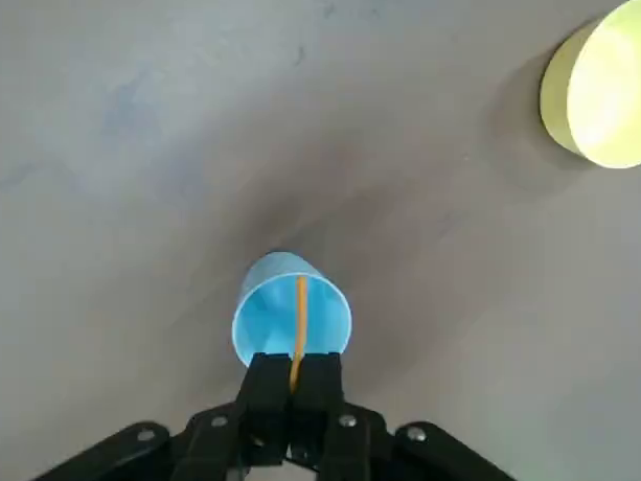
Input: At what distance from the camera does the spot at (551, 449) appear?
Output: 0.470 m
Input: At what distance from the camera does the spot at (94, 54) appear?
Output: 0.260 m
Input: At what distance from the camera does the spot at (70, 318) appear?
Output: 0.307 m
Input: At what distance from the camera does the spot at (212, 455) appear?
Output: 0.087 m
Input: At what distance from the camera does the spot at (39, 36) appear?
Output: 0.251 m
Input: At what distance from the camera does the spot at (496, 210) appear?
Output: 0.355 m
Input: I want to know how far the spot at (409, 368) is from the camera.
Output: 0.389 m
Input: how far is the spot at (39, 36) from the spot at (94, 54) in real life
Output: 0.031 m
